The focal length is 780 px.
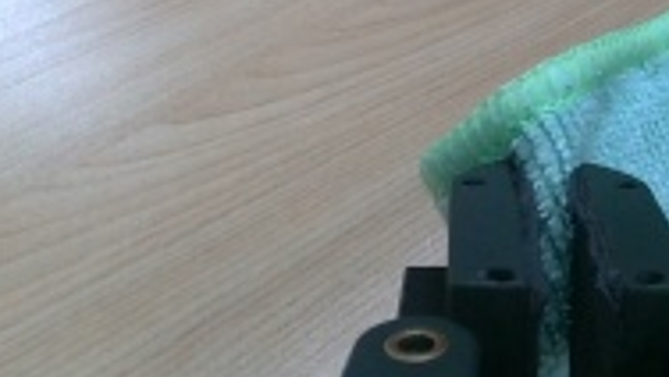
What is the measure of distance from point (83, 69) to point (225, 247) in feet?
0.26

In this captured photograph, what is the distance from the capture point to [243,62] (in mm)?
242

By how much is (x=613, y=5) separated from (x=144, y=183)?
0.16 m

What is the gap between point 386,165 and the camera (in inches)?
8.38

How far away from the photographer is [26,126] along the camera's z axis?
22.6 centimetres

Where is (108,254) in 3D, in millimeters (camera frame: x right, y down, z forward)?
(-52, 16, 197)

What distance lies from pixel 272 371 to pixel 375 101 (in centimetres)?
9.0

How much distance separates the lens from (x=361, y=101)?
0.23m

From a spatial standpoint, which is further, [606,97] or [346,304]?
[346,304]

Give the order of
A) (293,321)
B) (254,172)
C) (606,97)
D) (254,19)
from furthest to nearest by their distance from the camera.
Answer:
(254,19), (254,172), (293,321), (606,97)

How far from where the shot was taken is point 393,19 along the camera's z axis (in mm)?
255

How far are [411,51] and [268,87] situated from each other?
1.78 inches

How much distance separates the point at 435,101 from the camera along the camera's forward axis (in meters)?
0.23

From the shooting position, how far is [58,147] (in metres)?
0.22

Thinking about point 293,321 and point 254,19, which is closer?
point 293,321

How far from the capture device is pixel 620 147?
10.8cm

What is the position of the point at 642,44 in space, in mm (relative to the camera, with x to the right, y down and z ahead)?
(46, -22, 111)

